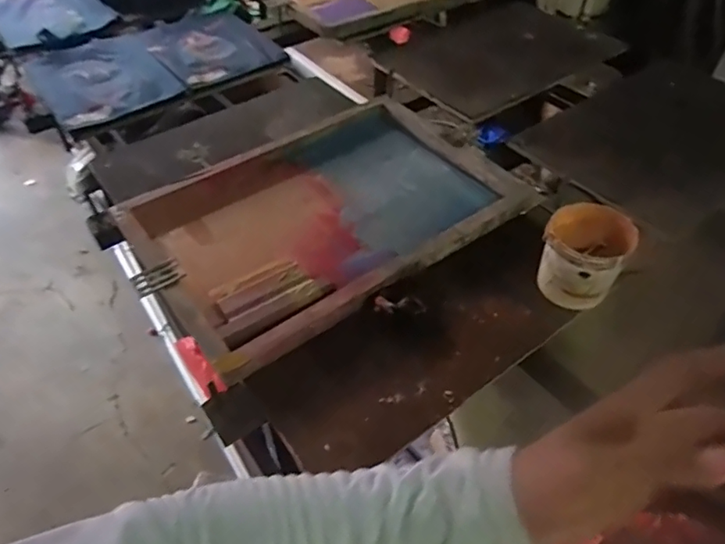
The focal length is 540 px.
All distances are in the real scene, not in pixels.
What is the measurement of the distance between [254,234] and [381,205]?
0.816 feet

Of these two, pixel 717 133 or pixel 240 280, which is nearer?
pixel 240 280

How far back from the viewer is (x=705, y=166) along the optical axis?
3.800 ft

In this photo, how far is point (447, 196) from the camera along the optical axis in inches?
41.96

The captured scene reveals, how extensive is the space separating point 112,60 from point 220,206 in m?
0.802

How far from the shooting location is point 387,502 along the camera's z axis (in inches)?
12.89

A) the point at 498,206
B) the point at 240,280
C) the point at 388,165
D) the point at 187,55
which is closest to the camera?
the point at 240,280

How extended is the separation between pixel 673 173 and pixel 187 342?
1.285 metres

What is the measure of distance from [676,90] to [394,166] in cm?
67.0

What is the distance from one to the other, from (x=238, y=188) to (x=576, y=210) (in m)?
0.629

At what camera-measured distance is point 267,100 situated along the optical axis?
135.4 centimetres

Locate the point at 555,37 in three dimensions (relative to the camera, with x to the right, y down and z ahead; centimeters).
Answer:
(59.9, -72.7, 169.1)

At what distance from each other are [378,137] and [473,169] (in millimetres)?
242

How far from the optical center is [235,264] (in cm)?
93.0

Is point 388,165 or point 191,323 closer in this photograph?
point 191,323

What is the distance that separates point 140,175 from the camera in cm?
122.9

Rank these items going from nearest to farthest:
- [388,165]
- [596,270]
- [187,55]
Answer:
[596,270] → [388,165] → [187,55]

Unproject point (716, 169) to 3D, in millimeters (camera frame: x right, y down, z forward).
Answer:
(742, -216, 1150)

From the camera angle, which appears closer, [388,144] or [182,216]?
[182,216]

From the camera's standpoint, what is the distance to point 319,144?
1195mm

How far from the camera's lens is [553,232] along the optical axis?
857 mm

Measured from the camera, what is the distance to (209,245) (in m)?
0.989

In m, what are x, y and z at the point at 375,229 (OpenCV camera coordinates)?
(0.023, -0.080, 1.007)
